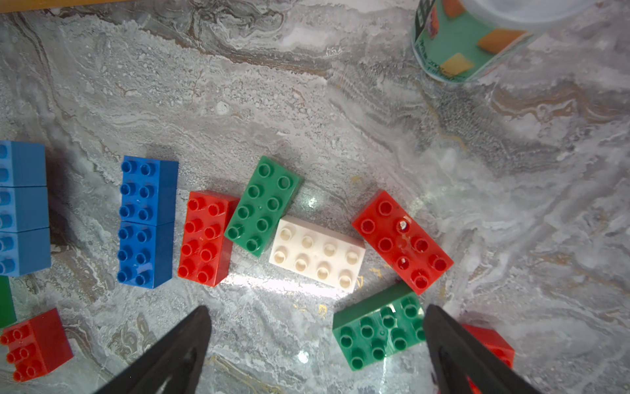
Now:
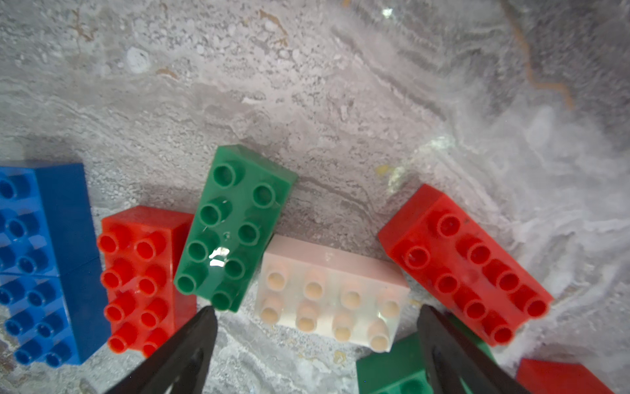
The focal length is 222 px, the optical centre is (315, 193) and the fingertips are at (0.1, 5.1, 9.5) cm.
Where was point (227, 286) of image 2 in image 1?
[256, 236]
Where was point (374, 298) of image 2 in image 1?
[343, 251]
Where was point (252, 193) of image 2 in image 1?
[277, 181]
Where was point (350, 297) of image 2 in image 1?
[329, 249]
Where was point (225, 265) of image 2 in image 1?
[257, 222]
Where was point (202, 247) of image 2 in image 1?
[246, 210]
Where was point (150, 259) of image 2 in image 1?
[214, 216]
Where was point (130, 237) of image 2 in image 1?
[204, 203]
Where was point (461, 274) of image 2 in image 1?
[394, 240]
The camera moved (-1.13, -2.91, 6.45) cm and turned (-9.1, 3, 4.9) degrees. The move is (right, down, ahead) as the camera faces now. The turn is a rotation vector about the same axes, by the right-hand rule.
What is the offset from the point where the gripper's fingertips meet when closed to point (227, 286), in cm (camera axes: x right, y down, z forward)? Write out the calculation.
Match in image 1: (256, 236)
Lens distortion: small
With the camera's turn undone = (256, 236) rotated by (9.1, -3, -4.9) degrees = (247, 206)
Parallax in y = 206 − 286 = -80 px
Pixels from centre = 206 − 193 = 13 px
Depth = (focal length × move down − pixels from centre × move ahead) / parallax = (222 × (-2.91) − 13 × 6.45) / (-80) = (-646.02 − 83.85) / (-80) = -729.87 / (-80) = 9.1 cm
Right of the camera ≈ -3.6 cm
Down from the camera ≈ 3.6 cm
Offset = (right, down, depth) − fingertips = (-3.6, 3.6, 9.1) − (0.1, 5.1, 9.5) = (-3.7, -1.5, -0.4) cm
Between the fingers? maybe
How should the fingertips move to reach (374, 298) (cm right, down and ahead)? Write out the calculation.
Match in image 1: (343, 251)
Lens distortion: small
With the camera's turn undone = (343, 251) rotated by (9.1, -3, -4.9) degrees = (334, 212)
Parallax in y = 212 − 298 = -86 px
Pixels from centre = 212 − 193 = 19 px
Depth = (focal length × move down − pixels from centre × move ahead) / parallax = (222 × (-2.91) − 19 × 6.45) / (-86) = (-646.02 − 122.55) / (-86) = -768.57 / (-86) = 8.9 cm
Right of the camera ≈ 2.4 cm
Down from the camera ≈ 4.0 cm
Offset = (right, down, depth) − fingertips = (2.4, 4.0, 8.9) − (0.1, 5.1, 9.5) = (2.3, -1.1, -0.6) cm
Between the fingers? maybe
